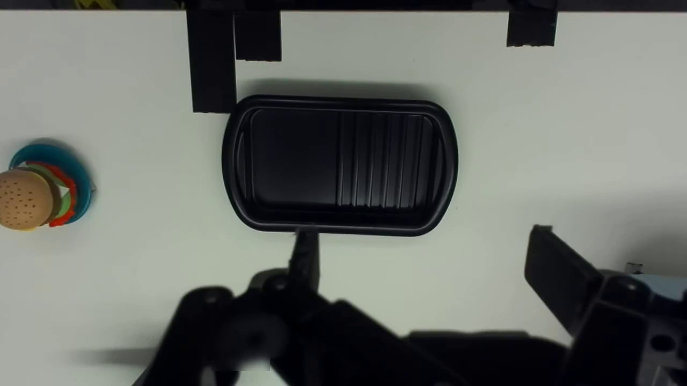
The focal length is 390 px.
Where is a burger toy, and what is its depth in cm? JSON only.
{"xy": [46, 191], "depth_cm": 42.5}
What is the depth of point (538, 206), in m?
0.468
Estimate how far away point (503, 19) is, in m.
0.415
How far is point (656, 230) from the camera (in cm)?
47.1
